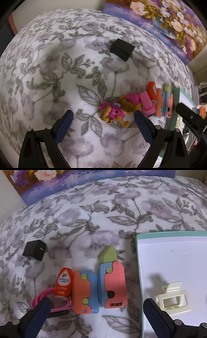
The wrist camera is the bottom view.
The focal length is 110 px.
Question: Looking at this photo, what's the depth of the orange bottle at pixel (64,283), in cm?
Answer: roughly 16.3 cm

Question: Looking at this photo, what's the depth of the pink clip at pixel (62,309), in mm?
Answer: roughly 143 mm

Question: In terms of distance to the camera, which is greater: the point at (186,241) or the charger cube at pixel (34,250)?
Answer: the charger cube at pixel (34,250)

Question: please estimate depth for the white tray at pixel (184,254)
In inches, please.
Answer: roughly 6.6 in

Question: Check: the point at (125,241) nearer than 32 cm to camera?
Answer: yes

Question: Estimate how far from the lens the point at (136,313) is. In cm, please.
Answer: roughly 14.9 cm

